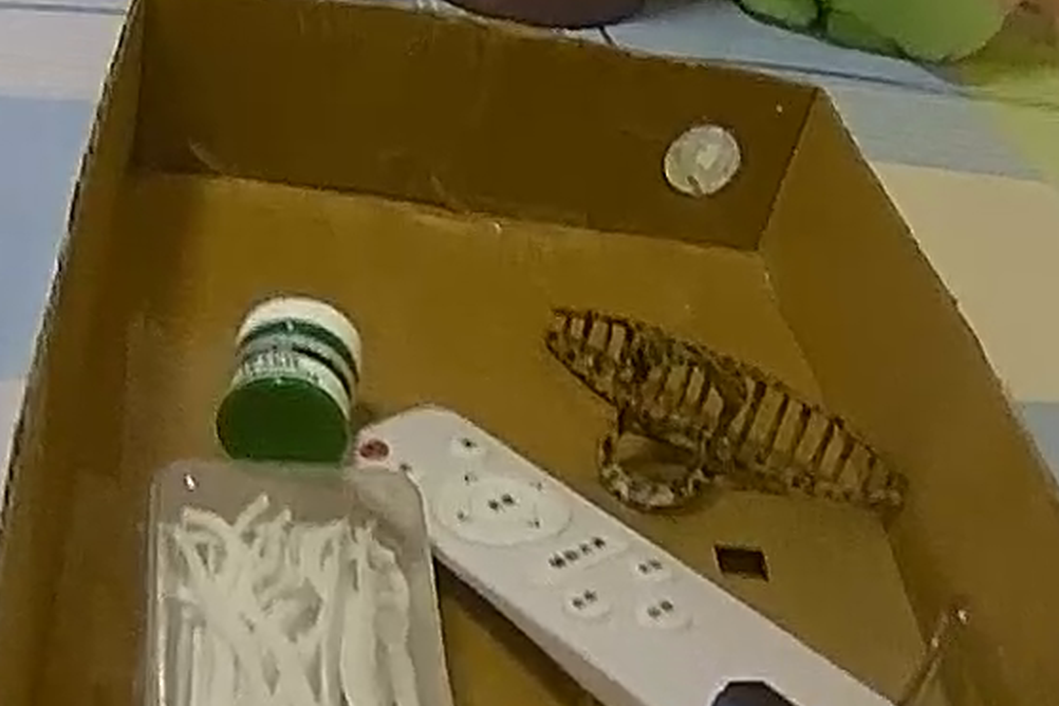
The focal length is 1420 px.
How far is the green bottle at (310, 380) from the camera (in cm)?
33.0
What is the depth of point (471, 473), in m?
0.327
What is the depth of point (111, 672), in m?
0.271
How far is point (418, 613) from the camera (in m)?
0.278
